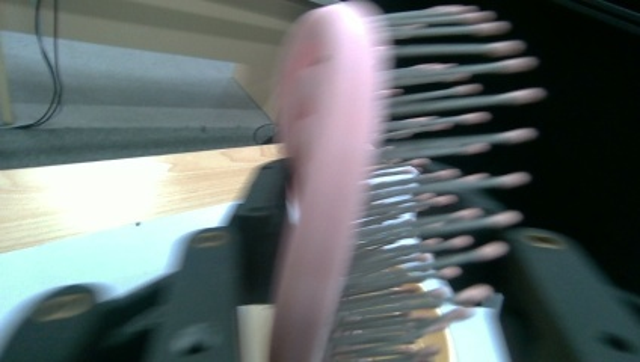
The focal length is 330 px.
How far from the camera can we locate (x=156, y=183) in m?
0.313

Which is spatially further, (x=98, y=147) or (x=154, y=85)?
(x=154, y=85)

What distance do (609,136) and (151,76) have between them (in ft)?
6.415

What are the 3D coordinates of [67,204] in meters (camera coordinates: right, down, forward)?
(-0.202, 0.019, 0.260)

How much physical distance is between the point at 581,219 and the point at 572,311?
112.1 centimetres

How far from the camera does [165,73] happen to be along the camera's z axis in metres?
1.838

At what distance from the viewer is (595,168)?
881mm

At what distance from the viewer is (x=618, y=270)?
893mm

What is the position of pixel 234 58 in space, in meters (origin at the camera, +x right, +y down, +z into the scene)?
(-0.394, -0.571, 1.514)

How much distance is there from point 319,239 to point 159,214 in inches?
10.14

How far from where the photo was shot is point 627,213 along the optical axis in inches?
33.71

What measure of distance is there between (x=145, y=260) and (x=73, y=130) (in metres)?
1.332

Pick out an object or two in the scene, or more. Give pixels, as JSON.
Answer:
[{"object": "pink hairbrush", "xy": [325, 187]}]

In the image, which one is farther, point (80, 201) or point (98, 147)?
point (98, 147)

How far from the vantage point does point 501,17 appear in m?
0.965

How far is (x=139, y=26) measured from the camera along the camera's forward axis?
3.924 ft

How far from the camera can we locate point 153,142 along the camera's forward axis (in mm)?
1371

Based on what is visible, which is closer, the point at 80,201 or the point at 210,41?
the point at 80,201
